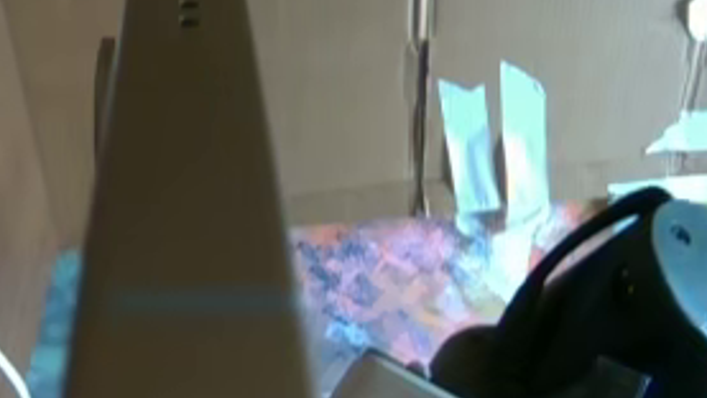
Which has the lower depth value, the point at (516,391) or the point at (483,233)?

point at (516,391)

How much distance separates the camera from the point at (447,110)? [mm]

1006

the point at (532,57) vs the point at (11,327), which is further away

point at (532,57)

Quick one: depth of the point at (631,39)? [mm]

1006

How far does the point at (442,172) lie from the point of view of this shot? [mm]

1046

From the point at (483,233), how far is the point at (447,110)? [mm]

191

